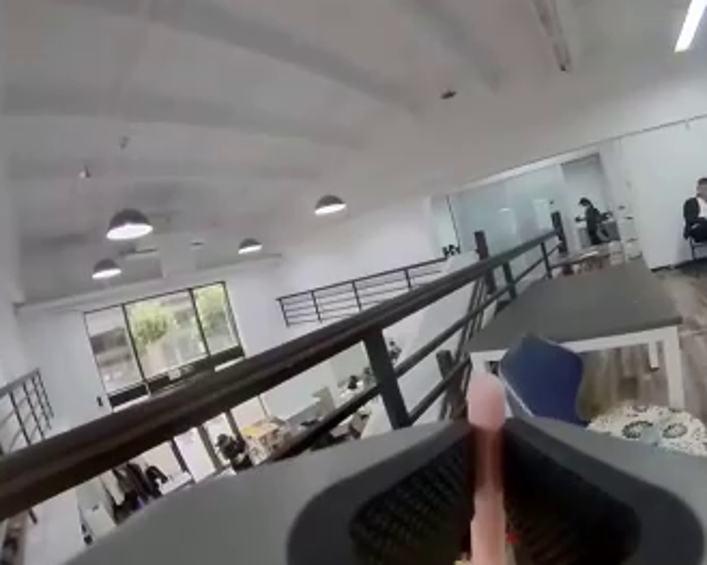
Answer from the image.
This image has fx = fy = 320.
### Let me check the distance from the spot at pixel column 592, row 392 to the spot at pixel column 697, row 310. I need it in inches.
64 inches.

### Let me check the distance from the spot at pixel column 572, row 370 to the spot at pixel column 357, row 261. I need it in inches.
239 inches.

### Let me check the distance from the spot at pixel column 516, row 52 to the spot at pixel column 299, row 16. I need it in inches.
120 inches.

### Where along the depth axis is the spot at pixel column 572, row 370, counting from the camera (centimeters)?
93 centimeters.

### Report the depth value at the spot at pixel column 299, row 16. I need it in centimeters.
284 centimeters.

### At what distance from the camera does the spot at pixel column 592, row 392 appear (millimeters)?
1758 millimeters.

